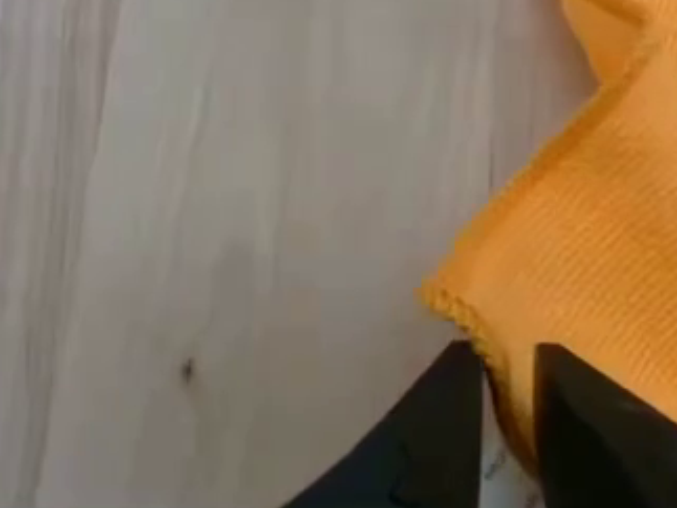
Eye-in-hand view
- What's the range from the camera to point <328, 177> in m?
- 0.164m, roughly.
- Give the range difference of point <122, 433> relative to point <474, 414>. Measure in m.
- Around 0.074m deeper.
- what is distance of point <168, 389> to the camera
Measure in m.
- It's roughly 0.162m from the lens.
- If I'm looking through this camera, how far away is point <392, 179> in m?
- It's about 0.161m away.
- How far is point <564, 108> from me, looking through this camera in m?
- Its depth is about 0.157m.
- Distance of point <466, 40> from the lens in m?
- The camera is 0.164m from point <466, 40>.
